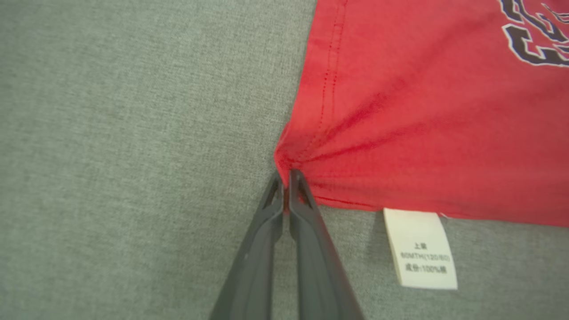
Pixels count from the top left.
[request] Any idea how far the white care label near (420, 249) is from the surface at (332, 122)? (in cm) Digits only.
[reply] 6.6
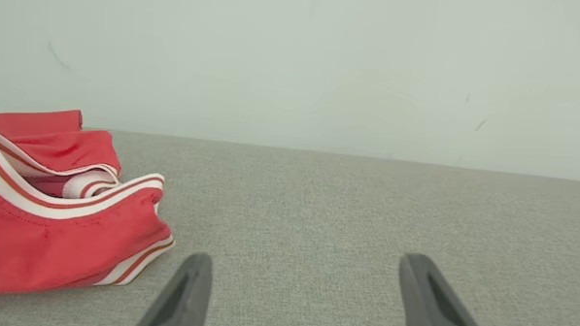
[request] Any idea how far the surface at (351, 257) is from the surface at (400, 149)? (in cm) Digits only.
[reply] 38.4
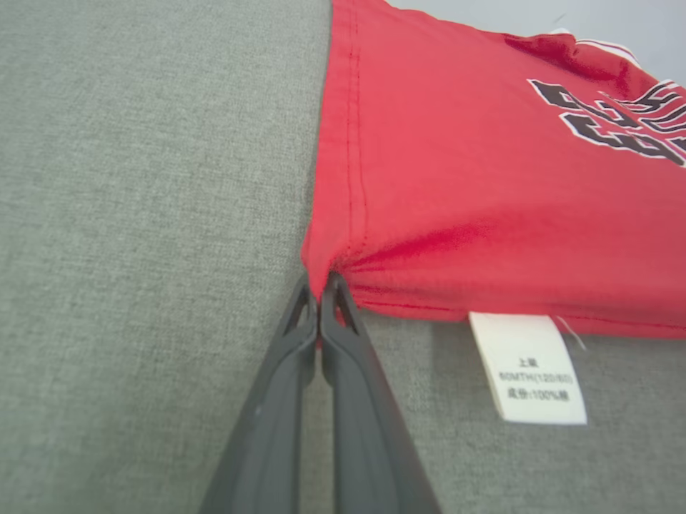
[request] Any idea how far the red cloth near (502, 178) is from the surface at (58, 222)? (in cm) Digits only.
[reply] 16.7
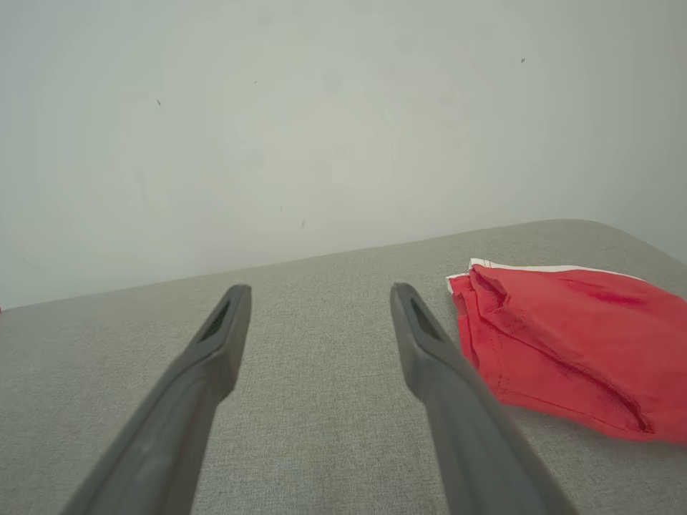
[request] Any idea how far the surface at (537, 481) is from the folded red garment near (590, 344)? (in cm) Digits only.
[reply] 19.8
